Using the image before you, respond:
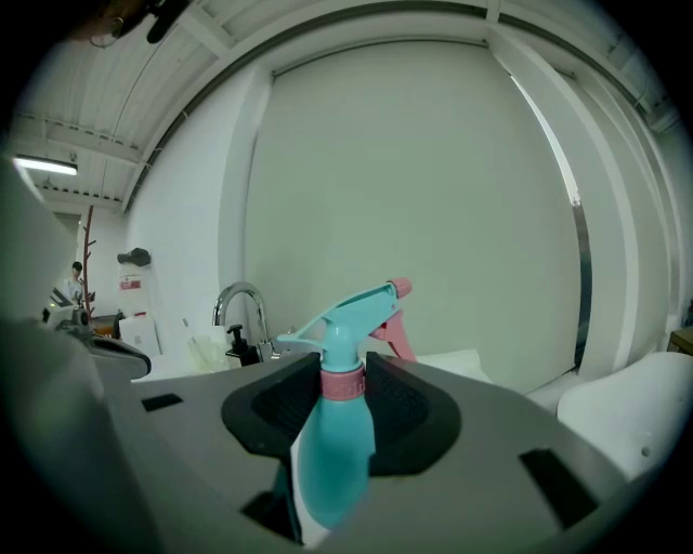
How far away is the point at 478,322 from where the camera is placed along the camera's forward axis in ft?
1.380

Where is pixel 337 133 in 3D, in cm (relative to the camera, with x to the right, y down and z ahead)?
(-4.2, -57.4, 54.5)

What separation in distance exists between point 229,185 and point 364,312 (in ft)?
2.459

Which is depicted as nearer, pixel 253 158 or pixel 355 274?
pixel 355 274

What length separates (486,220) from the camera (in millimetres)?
413

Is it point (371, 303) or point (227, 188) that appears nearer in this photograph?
point (371, 303)

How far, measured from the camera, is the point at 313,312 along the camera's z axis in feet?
1.798

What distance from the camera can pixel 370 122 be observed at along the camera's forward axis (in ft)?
1.672

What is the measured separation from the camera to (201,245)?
517mm

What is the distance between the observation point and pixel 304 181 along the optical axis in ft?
1.885

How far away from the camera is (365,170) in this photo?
20.32 inches

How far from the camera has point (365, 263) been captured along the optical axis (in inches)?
20.15

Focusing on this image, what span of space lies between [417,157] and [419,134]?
112mm

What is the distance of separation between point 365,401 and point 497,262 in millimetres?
569

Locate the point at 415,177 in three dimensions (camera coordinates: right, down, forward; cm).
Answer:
(22.4, -31.9, 47.3)

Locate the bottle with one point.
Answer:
[334, 445]

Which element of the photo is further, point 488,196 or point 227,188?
point 227,188

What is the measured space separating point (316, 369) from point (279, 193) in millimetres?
690
